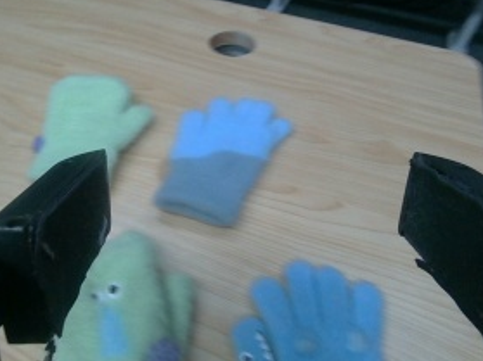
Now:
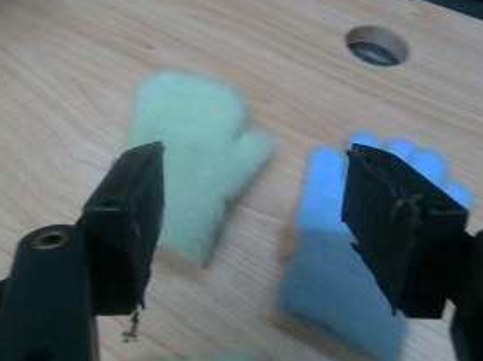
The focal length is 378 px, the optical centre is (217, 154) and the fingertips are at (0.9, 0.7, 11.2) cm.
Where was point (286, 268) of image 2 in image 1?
[161, 182]
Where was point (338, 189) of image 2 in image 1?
[199, 134]
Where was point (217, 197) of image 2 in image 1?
[109, 146]
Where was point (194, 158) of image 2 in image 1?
[93, 125]
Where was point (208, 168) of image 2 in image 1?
[103, 130]
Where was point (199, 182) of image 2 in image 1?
[97, 139]
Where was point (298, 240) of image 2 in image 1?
[171, 165]
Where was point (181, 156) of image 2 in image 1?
[83, 126]
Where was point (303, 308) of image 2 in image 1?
[171, 198]
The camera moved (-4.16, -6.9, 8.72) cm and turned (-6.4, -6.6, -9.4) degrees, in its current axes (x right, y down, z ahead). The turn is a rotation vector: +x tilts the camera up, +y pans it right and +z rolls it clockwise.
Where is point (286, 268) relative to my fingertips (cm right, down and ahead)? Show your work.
Match in image 1: (161, 182)
Lens distortion: small
With the camera's turn undone = (161, 182) rotated by (6.4, 6.6, 9.4) degrees = (205, 134)
Parallax in y = 134 - 268 = -134 px
Pixels from centre = 134 - 154 = -20 px
Depth = (focal length · move down - pixels from centre · move ahead) / parallax = (378 · (-6.9) - (-20) · 8.72) / (-134) = (-2608.2 - (-174.4)) / (-134) = -2433.8 / (-134) = 18.2 cm
Right of the camera = (x - centre x) · depth / focal length = (286 - 217) · 18.2 / 378 = 3.3 cm
Down from the camera = (y - centre y) · depth / focal length = (268 - 154) · 18.2 / 378 = 5.5 cm
From the fingertips = (right, down, depth) - fingertips = (3.3, 5.5, 18.2) - (0.9, 0.7, 11.2) = (2.4, 4.8, 7.0) cm
Is that point where the fingertips would close? no
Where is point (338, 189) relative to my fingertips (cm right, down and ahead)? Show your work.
Match in image 1: (199, 134)
Lens distortion: small
With the camera's turn undone = (199, 134) rotated by (6.4, 6.6, 9.4) degrees = (250, 92)
Parallax in y = 92 - 189 = -97 px
Pixels from centre = 92 - 154 = -62 px
Depth = (focal length · move down - pixels from centre · move ahead) / parallax = (378 · (-6.9) - (-62) · 8.72) / (-97) = (-2608.2 - (-540.64)) / (-97) = -2067.56 / (-97) = 21.3 cm
Right of the camera = (x - centre x) · depth / focal length = (338 - 217) · 21.3 / 378 = 6.8 cm
Down from the camera = (y - centre y) · depth / focal length = (189 - 154) · 21.3 / 378 = 2.0 cm
From the fingertips = (right, down, depth) - fingertips = (6.8, 2.0, 21.3) - (0.9, 0.7, 11.2) = (5.9, 1.3, 10.1) cm
Is that point where the fingertips would close? no
